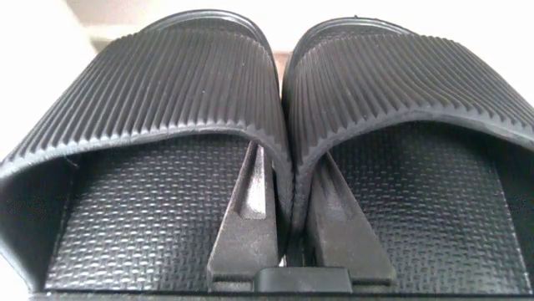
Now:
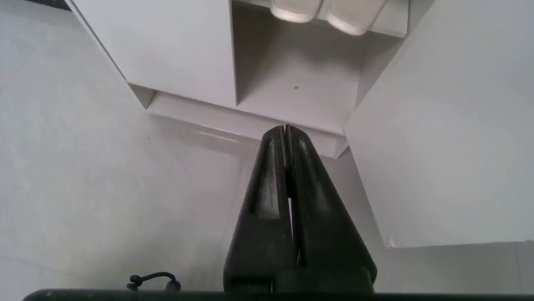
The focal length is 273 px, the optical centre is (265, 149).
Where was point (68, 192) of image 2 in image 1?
out of view
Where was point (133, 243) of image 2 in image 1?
out of view
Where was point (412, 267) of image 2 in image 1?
out of view
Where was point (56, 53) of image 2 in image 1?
out of view
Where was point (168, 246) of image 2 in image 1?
out of view
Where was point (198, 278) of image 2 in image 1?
out of view
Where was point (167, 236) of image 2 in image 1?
out of view
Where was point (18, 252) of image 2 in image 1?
out of view
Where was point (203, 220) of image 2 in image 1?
out of view
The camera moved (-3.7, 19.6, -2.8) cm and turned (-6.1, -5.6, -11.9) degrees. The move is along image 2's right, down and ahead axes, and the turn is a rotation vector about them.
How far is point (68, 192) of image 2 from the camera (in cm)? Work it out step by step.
Match in image 1: out of view, so can't triangulate
Depth: about 77.9 cm
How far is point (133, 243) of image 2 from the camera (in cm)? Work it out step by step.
Match in image 1: out of view, so can't triangulate
Depth: about 72.9 cm
